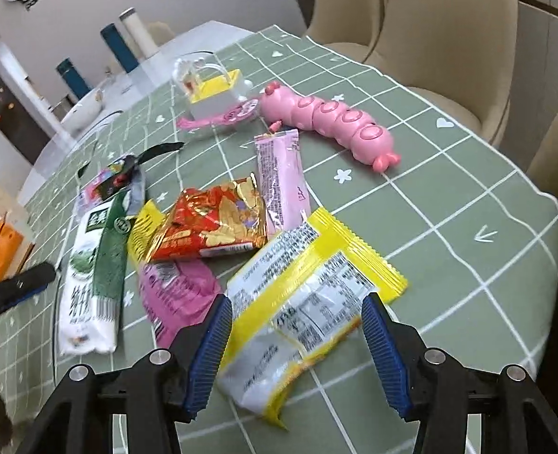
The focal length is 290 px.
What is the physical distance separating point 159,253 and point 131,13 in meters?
1.071

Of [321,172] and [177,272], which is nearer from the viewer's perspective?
[177,272]

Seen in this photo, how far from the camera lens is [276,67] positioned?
0.357 metres

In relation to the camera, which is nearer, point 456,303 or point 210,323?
point 210,323

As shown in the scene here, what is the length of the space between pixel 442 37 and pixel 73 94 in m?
1.250

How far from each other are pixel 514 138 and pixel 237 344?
1.044 meters

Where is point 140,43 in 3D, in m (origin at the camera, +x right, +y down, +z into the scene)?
(-0.529, -0.678, 0.838)

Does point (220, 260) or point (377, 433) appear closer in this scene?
point (377, 433)

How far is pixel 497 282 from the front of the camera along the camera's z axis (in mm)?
122

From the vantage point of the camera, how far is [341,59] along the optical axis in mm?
314

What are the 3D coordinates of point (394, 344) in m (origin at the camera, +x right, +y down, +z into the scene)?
(0.036, 0.037, 0.081)

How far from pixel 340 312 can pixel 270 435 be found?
7.7cm

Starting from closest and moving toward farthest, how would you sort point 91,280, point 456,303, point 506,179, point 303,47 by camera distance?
point 456,303 → point 506,179 → point 91,280 → point 303,47

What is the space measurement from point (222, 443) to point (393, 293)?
0.127 meters

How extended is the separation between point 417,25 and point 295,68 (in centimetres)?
55.5

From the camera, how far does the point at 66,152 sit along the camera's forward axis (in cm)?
60.2

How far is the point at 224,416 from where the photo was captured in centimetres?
13.8

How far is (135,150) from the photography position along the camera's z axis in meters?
0.370

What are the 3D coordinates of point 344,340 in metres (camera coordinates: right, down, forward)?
(0.034, 0.059, 0.141)

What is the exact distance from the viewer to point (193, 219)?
193 mm

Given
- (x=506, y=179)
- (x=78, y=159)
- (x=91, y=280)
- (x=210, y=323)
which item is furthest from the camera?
(x=78, y=159)

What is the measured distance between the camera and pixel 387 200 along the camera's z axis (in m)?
0.180

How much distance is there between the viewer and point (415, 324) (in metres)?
0.131
